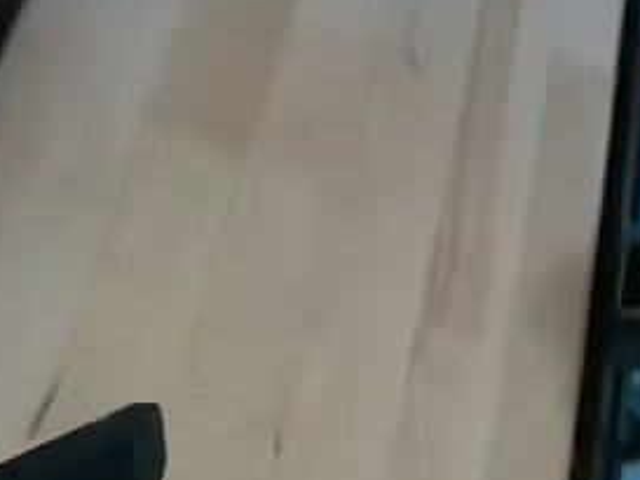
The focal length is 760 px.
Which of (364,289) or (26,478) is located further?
(364,289)

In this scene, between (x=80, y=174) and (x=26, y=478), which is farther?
(x=80, y=174)

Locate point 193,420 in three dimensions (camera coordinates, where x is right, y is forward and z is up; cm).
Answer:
(-4.8, 29.1, -7.0)

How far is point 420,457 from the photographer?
12.69 inches

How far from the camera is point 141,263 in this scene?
11.92 inches

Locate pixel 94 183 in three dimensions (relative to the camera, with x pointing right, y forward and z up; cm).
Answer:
(-8.7, 30.6, 2.1)

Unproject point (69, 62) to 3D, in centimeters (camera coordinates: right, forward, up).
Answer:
(-10.0, 31.7, 7.1)

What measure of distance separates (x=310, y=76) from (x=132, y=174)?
98 millimetres

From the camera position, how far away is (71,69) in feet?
1.037

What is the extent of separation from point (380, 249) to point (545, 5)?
0.630ft

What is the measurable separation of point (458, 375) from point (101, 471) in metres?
0.272

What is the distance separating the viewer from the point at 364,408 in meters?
0.319

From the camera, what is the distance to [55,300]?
11.27 inches

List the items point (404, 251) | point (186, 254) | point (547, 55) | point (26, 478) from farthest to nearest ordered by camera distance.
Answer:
point (547, 55), point (404, 251), point (186, 254), point (26, 478)

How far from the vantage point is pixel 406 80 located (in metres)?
0.381

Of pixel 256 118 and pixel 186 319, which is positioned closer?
pixel 186 319

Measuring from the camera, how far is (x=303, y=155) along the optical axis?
345 millimetres

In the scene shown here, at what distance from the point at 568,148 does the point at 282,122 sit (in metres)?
0.165

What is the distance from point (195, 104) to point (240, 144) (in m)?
0.025

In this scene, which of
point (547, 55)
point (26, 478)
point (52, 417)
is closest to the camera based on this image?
point (26, 478)

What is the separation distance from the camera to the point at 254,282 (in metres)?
0.318

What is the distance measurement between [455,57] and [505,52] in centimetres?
3.3

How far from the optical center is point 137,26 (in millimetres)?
333
